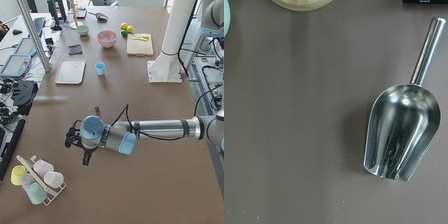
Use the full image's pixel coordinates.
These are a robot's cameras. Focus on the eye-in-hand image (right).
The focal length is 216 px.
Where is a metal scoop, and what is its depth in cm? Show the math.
Pixel: (404, 136)
Endpoints: (385, 177), (438, 17)
Size in pixels = √((438 - 385)² + (177 - 17)²) = 169 px
Physical size ≈ 23.8 cm
Depth = focal length · physical size / size in pixels = 216 · 23.8 / 169 = 30.4 cm
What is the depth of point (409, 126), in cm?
32.2
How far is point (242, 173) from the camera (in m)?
0.334
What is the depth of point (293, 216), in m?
0.334
